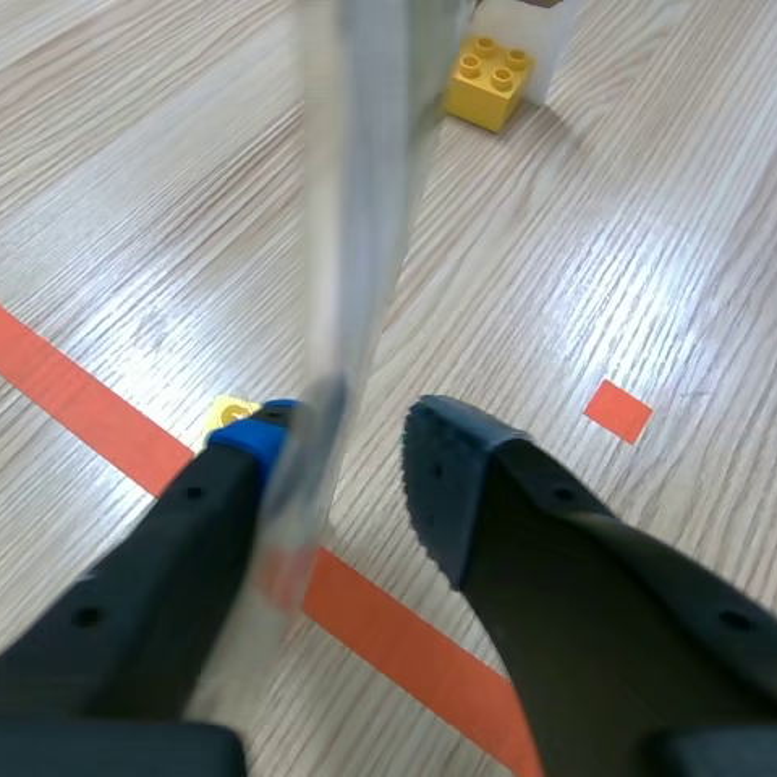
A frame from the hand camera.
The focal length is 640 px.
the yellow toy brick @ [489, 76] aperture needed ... 3.3 cm
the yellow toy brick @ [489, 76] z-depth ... 29.8 cm
